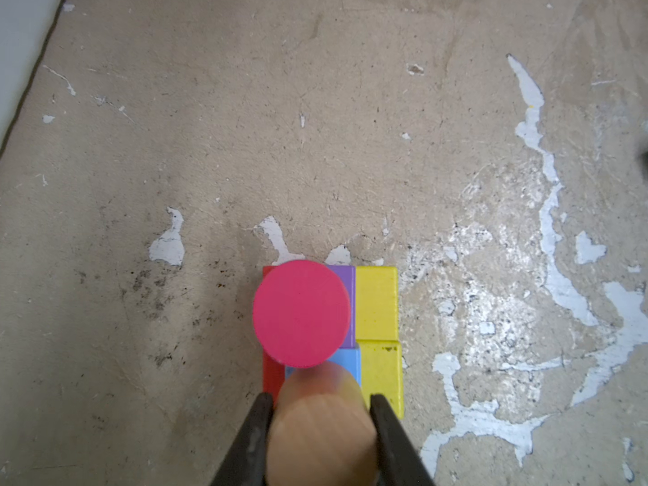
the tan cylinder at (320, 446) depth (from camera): 7.3 cm.
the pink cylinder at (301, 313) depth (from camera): 8.8 cm.
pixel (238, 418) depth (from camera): 15.9 cm.
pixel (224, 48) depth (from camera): 18.3 cm.
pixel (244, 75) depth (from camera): 18.1 cm.
